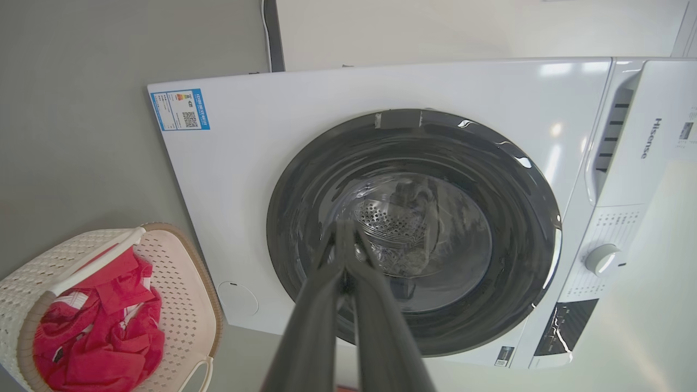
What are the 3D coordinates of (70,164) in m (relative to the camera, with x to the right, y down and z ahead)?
(-0.370, -0.056, 0.335)

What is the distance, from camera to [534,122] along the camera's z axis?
34.4 cm

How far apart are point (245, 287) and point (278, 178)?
0.30m

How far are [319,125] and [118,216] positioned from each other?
13.72 inches

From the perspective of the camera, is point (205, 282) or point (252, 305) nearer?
point (205, 282)

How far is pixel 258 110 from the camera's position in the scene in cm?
40.7

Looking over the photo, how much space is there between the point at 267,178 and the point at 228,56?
1.245ft

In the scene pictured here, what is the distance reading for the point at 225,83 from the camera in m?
0.40

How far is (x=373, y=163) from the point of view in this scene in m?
0.40

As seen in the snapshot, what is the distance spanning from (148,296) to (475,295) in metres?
0.56

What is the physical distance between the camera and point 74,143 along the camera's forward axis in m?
0.34

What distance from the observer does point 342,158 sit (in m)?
0.40

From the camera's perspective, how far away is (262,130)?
0.42 metres

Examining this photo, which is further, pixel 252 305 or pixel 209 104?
pixel 252 305

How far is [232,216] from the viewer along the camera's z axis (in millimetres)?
507

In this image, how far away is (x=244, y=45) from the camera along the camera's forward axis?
0.66m

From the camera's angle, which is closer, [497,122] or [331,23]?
[497,122]

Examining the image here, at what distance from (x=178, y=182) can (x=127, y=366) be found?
0.31 meters

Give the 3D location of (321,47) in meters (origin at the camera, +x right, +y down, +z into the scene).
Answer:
(-0.062, -0.374, 0.615)

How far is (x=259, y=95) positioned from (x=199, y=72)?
0.851 ft

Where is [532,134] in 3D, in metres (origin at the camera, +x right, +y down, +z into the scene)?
(0.248, -0.097, 0.349)
